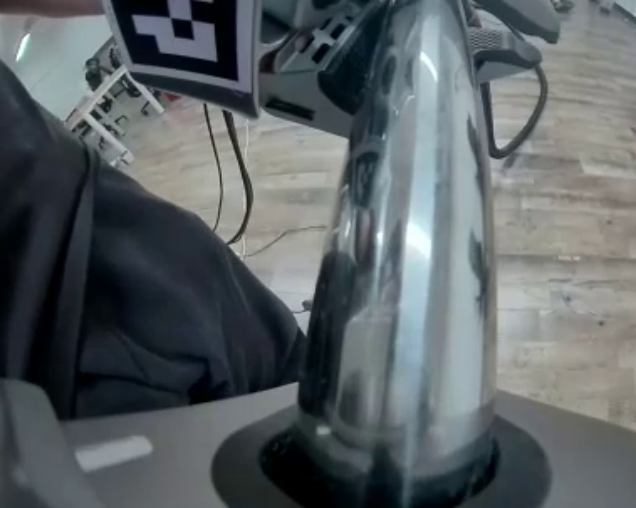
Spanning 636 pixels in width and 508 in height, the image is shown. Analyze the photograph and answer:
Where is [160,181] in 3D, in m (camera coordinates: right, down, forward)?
(-1.214, -0.527, 1.846)

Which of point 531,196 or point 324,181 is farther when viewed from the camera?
point 324,181

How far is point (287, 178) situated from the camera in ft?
4.185

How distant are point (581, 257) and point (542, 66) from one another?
1.395 metres

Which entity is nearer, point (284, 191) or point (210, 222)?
point (284, 191)

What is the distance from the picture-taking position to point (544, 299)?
1.930 ft

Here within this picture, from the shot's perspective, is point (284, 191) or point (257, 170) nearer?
point (284, 191)

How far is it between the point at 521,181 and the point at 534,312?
53.4 cm

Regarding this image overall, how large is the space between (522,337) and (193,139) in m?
2.410

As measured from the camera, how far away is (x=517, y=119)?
889 millimetres

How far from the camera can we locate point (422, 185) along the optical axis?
66 mm

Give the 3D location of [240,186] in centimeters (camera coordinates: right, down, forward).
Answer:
(-42.9, -36.1, 139.7)

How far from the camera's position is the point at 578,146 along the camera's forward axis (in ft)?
2.310

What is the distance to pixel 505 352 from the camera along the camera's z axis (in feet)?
1.936

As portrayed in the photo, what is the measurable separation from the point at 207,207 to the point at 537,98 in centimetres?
194.0

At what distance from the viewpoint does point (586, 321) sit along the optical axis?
1.627 ft

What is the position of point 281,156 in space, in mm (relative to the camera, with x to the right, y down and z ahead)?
(-215, -529, 1378)

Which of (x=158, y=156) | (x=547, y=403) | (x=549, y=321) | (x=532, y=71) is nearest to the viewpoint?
(x=547, y=403)

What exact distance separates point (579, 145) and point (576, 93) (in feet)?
1.659

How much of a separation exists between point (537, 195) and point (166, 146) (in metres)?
2.698

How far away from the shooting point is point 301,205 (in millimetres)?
1160

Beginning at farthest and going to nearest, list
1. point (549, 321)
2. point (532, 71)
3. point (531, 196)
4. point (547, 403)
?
point (532, 71) → point (531, 196) → point (549, 321) → point (547, 403)

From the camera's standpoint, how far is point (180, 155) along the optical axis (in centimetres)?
191.1
